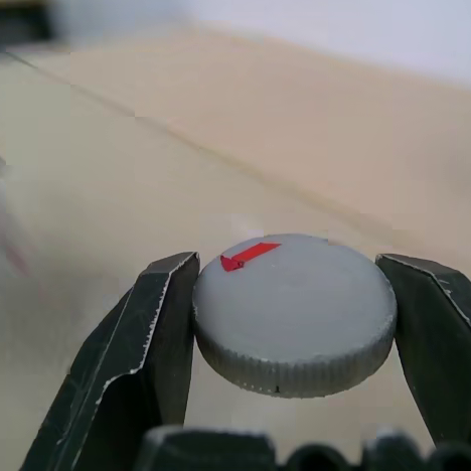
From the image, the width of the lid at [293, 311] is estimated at 0.042 metres.
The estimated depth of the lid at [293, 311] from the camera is 0.083 metres.
